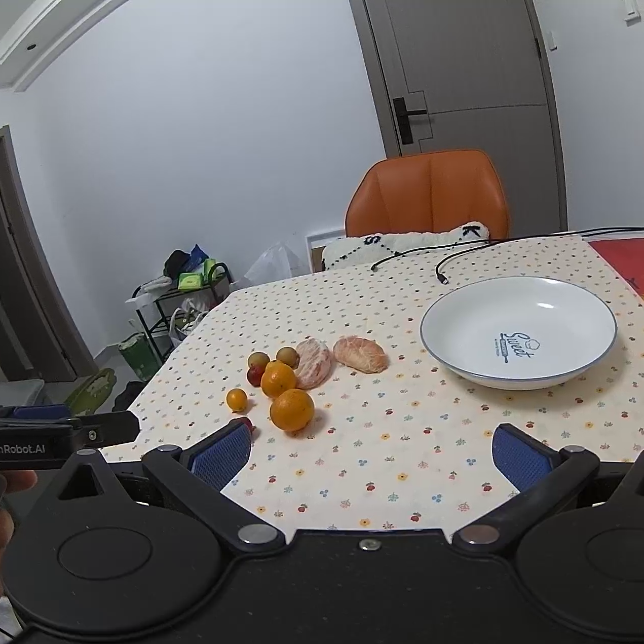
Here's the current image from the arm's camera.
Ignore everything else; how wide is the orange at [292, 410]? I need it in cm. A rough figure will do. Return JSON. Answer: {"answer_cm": 4}
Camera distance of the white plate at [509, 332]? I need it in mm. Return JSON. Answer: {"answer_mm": 403}
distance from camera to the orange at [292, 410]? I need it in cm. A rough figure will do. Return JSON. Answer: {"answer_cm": 33}
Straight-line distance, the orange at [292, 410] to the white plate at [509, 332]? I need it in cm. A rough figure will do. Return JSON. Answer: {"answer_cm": 25}
